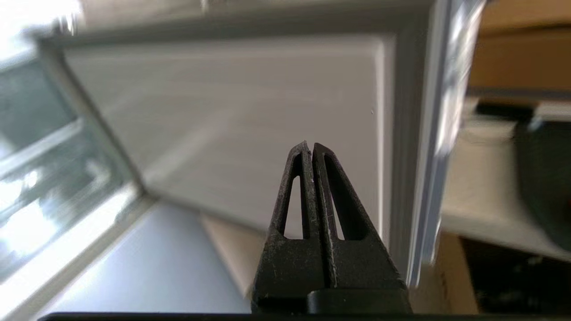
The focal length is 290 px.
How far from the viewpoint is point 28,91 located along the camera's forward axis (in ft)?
1.692

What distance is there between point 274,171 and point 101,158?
0.480 meters

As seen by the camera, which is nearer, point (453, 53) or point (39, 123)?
point (453, 53)

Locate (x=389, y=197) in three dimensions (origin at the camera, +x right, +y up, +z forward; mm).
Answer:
(114, -41, 319)

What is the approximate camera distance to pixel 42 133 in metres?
0.545

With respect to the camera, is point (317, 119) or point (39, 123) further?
point (39, 123)

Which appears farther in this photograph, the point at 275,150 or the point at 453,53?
the point at 275,150

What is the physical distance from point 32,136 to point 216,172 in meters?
0.384

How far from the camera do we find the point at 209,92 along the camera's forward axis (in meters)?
0.352

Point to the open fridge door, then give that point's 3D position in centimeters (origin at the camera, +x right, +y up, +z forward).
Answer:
(250,116), at (-4.3, 5.2, 34.1)

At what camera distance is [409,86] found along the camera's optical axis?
0.240m

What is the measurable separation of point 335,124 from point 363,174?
6.5cm

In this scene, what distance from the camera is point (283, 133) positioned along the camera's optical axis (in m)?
0.330

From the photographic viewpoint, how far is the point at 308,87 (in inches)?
11.11

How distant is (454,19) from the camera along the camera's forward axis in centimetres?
20.3

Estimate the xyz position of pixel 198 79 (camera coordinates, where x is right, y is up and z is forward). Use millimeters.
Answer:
(-108, 98, 350)

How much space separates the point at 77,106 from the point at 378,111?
586 millimetres

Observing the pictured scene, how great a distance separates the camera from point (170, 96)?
39.4cm
